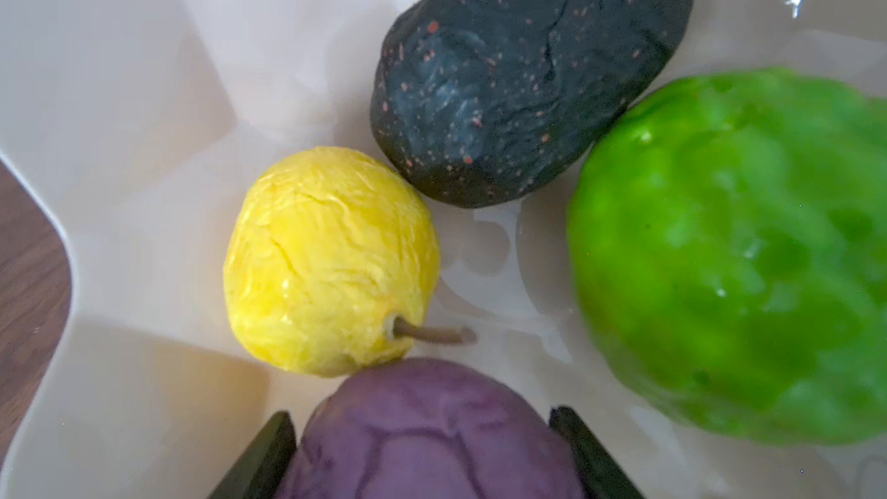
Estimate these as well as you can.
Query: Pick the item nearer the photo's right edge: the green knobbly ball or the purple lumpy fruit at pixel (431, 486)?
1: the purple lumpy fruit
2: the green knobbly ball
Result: 2
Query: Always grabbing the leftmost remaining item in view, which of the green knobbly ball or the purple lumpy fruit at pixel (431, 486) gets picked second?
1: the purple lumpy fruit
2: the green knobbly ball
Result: 2
